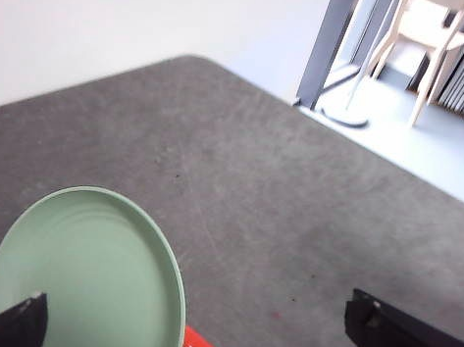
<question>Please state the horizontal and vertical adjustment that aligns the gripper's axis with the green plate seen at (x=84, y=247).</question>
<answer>101 millimeters left; 92 millimeters down</answer>
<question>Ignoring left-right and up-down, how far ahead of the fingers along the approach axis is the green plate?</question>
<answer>245 millimeters</answer>
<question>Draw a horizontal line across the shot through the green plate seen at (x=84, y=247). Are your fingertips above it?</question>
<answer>no</answer>
